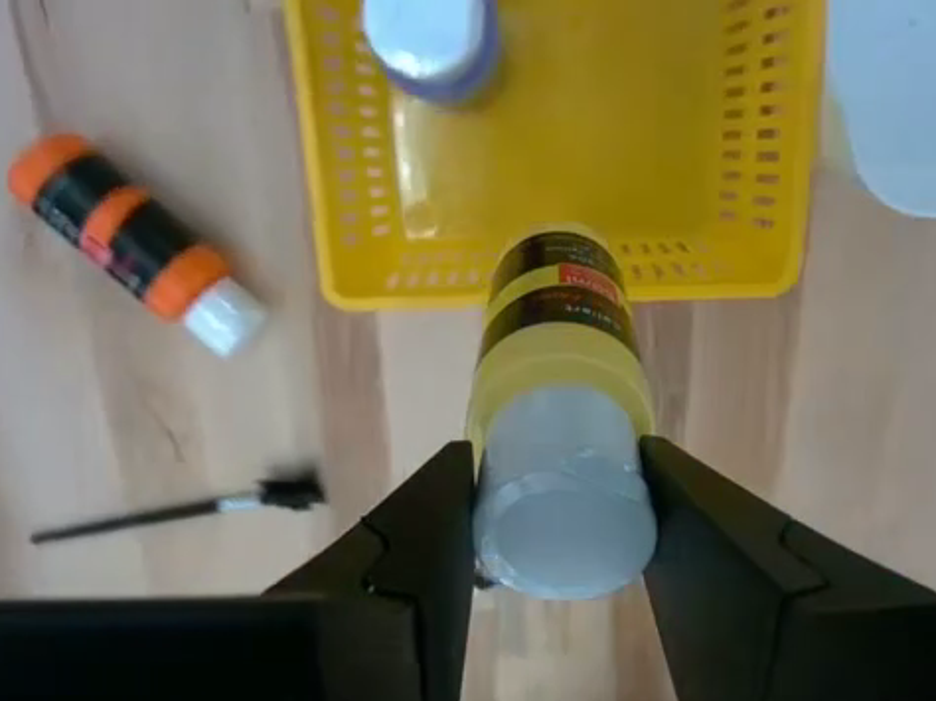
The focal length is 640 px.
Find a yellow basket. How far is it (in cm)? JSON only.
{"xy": [636, 135], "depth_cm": 24.3}
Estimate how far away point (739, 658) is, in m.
0.067
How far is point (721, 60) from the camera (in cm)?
23.0
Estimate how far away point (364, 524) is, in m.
0.074
